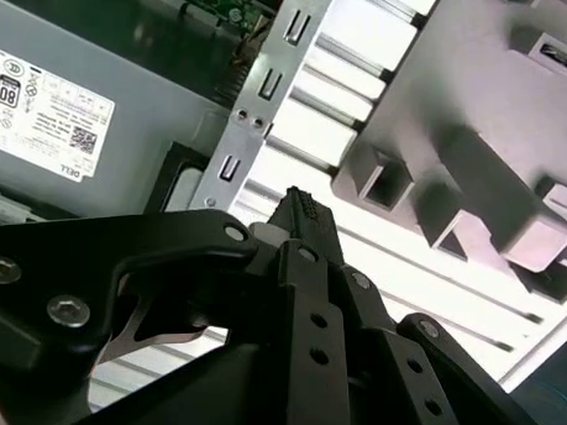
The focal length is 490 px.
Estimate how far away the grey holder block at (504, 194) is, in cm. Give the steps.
Actual span ≈ 3.0 cm
Endpoints: (481, 219), (520, 179)
Span in pixels = sqrt((520 - 481)^2 + (219 - 179)^2) = 56 px
Distance from the camera = focal length * actual span / span in pixels = 490 * 3.0 / 56 = 26.2 cm
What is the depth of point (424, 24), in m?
0.323
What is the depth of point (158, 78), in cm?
19.6
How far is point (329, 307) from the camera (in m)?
0.103
